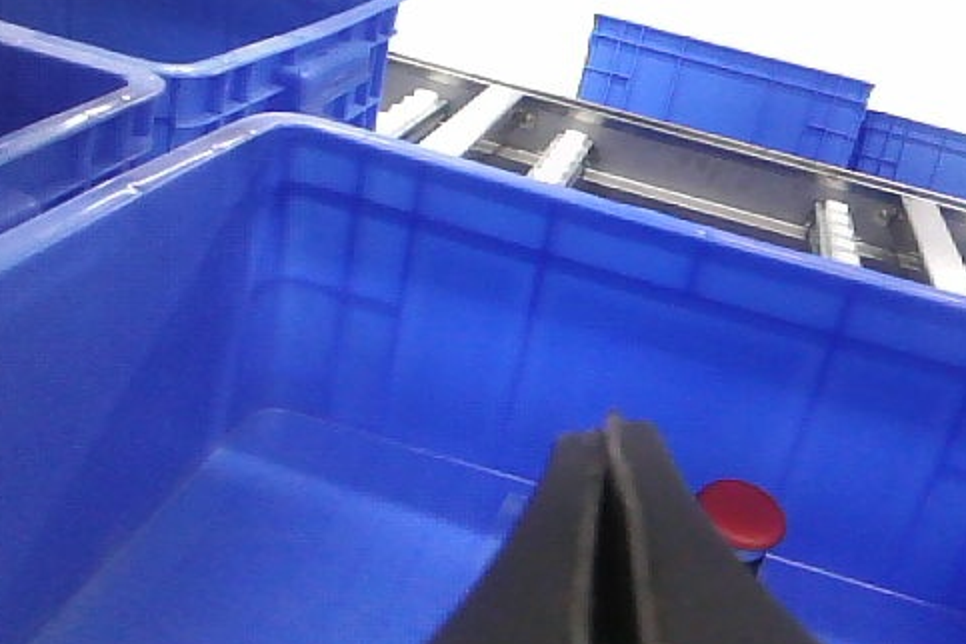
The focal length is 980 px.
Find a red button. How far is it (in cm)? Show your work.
Position in the image: (739, 507)
Opposite edges: (712, 482), (774, 544)
Apparent span = sqrt((774 - 712)**2 + (544 - 482)**2) = 88 px
True span ~ 3.6 cm
Depth = focal length * true span / apparent span = 980 * 3.6 / 88 = 40.1 cm
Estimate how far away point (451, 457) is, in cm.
50.5
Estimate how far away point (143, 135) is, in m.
0.462
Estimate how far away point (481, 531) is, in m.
0.468
